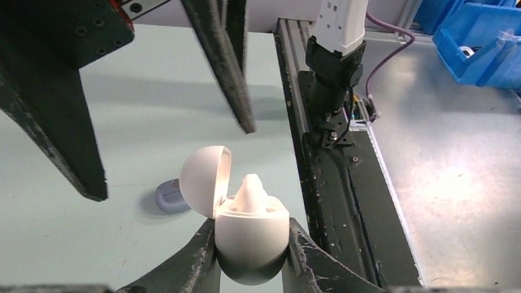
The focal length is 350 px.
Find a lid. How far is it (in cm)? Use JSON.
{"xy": [204, 174], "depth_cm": 12.1}
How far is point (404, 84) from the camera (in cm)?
73.5
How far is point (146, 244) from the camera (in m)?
0.45
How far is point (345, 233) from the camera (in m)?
0.49
